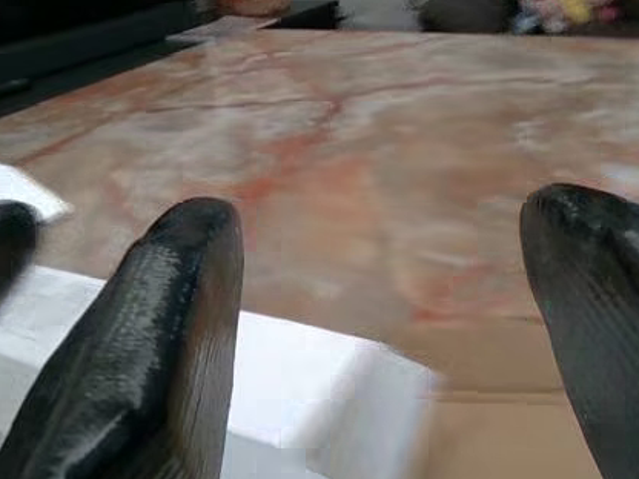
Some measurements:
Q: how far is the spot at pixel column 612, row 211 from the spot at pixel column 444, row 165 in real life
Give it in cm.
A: Roughly 37.8 centimetres in a straight line.
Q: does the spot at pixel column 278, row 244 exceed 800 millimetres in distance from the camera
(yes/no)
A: No.
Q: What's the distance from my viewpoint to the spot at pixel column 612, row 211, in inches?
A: It's 3.1 inches away.
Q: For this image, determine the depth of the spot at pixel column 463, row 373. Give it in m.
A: Estimated at 0.251 metres.
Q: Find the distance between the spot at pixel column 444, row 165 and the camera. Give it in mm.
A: It's roughly 449 millimetres from the lens.
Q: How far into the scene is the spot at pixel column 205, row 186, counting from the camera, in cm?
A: The camera is 45.7 centimetres from the spot at pixel column 205, row 186.
